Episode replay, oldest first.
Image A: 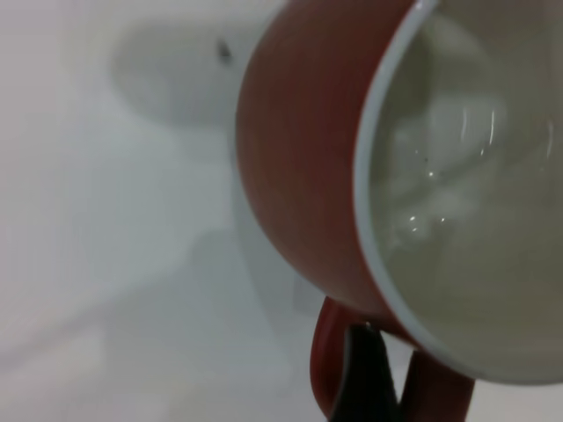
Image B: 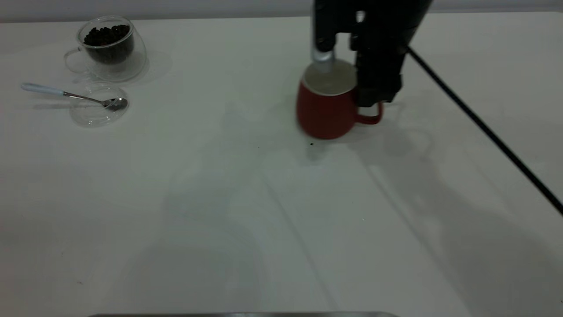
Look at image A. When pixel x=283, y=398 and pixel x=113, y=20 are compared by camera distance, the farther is pixel x=283, y=398.
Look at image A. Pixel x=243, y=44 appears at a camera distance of 15.2cm.
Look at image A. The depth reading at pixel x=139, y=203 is 15.7cm.
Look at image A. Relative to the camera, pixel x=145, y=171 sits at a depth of 15.5cm.
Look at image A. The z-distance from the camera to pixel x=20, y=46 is 14.0cm.
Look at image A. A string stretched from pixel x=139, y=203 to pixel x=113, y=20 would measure 5.0cm.
